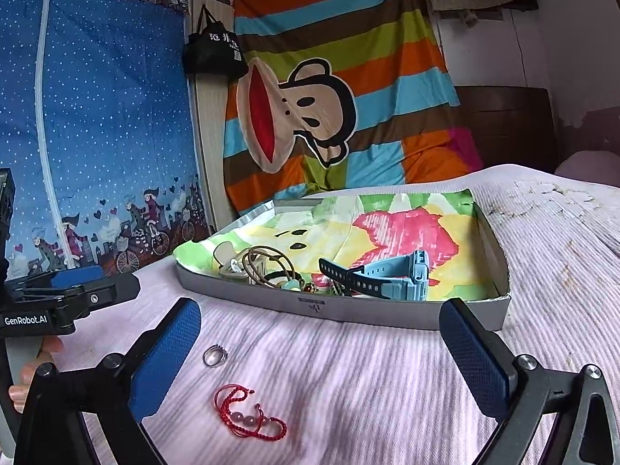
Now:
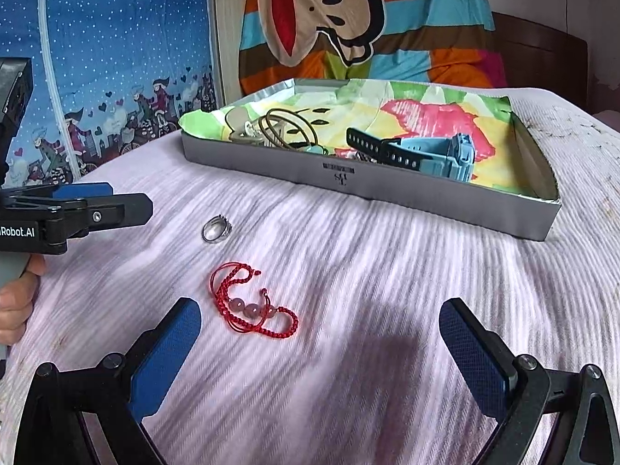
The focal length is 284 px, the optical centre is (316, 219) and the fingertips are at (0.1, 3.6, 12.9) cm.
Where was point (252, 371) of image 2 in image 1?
out of view
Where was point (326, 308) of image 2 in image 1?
[307, 416]
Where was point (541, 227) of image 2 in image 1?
[495, 319]
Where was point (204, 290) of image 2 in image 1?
[210, 406]
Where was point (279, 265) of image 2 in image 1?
[268, 386]
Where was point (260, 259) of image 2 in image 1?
[252, 382]
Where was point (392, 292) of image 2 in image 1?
[359, 400]
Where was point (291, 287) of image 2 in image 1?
[279, 403]
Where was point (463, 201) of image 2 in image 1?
[420, 315]
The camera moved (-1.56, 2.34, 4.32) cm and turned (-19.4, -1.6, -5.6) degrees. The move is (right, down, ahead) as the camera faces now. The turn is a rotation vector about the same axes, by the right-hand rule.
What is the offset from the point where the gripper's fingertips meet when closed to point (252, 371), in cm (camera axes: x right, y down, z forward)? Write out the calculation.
In image 1: out of view, so can't triangulate
Estimated depth: about 11.3 cm
Right of the camera: about -2.9 cm
Down from the camera: about 6.9 cm
From the fingertips = (right, down, depth) - fingertips = (-2.9, 6.9, 11.3) - (0.1, 3.6, 12.9) = (-3.0, 3.3, -1.6) cm
Between the fingers? no
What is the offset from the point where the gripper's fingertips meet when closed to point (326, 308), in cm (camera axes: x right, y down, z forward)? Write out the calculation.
In image 1: (307, 416)
Lens distortion: too large to triangulate
Estimated depth: about 14.0 cm
Right of the camera = (x - centre x) * depth / focal length = (326 - 316) * 14.0 / 284 = 0.5 cm
Down from the camera = (y - centre y) * depth / focal length = (308 - 219) * 14.0 / 284 = 4.4 cm
From the fingertips = (right, down, depth) - fingertips = (0.5, 4.4, 14.0) - (0.1, 3.6, 12.9) = (0.4, 0.8, 1.1) cm
Between the fingers? maybe
